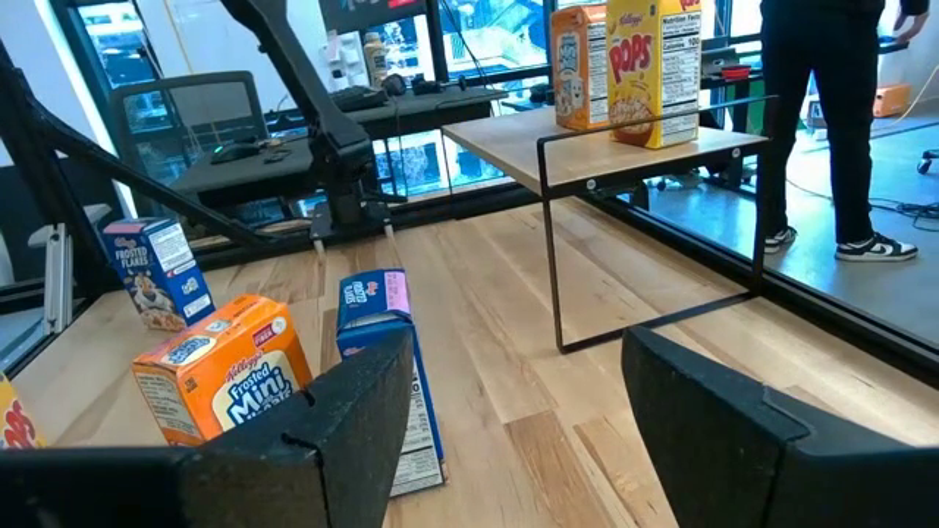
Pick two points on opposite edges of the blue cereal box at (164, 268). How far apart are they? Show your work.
Physical size ≈ 8.8 cm
Edges: (124, 286), (193, 256)
Apparent size = sqrt((193 - 124)^2 + (286 - 256)^2) = 75 px
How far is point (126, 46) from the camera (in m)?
3.053
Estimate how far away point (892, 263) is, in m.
2.118
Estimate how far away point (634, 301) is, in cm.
47.2
